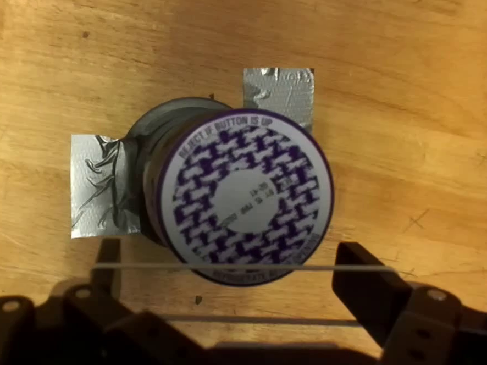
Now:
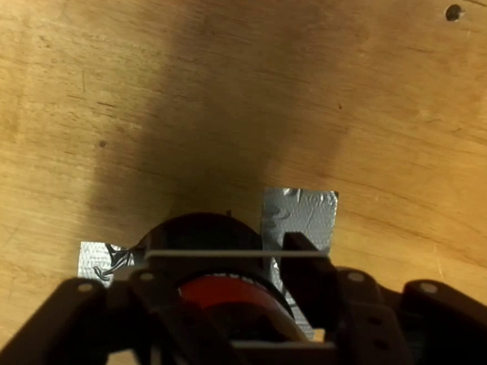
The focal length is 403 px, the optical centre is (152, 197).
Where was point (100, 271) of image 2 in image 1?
[92, 164]
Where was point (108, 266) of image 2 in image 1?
[99, 158]
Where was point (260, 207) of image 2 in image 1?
[241, 89]
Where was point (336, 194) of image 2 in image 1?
[311, 71]
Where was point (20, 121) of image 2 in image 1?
[5, 17]
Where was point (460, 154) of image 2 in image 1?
[423, 25]
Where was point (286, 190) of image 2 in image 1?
[264, 70]
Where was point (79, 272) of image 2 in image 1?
[73, 168]
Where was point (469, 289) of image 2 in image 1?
[450, 159]
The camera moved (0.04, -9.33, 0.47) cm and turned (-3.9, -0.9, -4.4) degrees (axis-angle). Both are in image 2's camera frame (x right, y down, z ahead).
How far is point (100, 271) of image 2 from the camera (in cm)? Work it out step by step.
Same point in image 1: (92, 164)
Lens distortion: small
Without the rotation = (92, 164) rotated by (3.9, 0.9, 4.4) degrees = (102, 132)
Disparity in y = 132 − 271 = -139 px
Pixels from centre = 132 − 197 = -65 px
Depth = (focal length × move down − pixels from centre × move ahead) / disparity = (403 × (-9.33) − (-65) × 0.47) / (-139) = (-3759.99 − (-30.55)) / (-139) = -3729.44 / (-139) = 26.8 cm
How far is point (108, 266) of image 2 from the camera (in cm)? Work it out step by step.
Same point in image 1: (99, 158)
Lens distortion: small
Without the rotation = (99, 158) rotated by (3.9, 0.9, 4.4) degrees = (109, 126)
Disparity in y = 126 − 266 = -140 px
Pixels from centre = 126 − 197 = -71 px
Depth = (focal length × move down − pixels from centre × move ahead) / disparity = (403 × (-9.33) − (-71) × 0.47) / (-140) = (-3759.99 − (-33.37)) / (-140) = -3726.62 / (-140) = 26.6 cm
